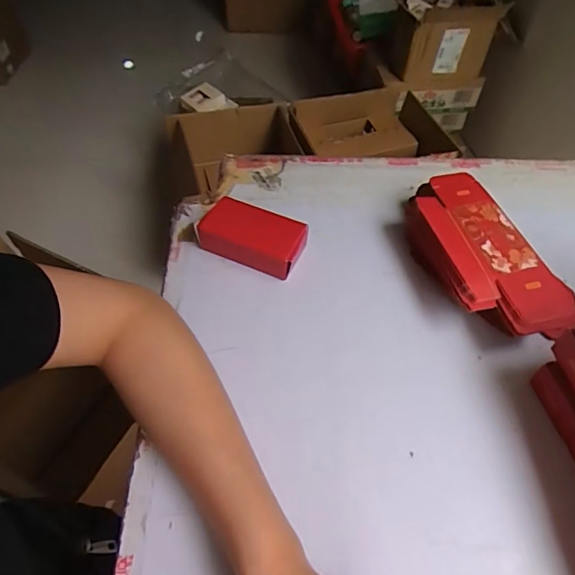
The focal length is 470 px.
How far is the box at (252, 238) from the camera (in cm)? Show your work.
Opposite edges: (201, 217), (300, 255)
Real size ≈ 10.1 cm
Size in pixels = √((300 − 201)² + (255 − 217)²) = 106 px
Distance from the camera = focal length × real size / size in pixels = 470 × 10.1 / 106 = 44.8 cm
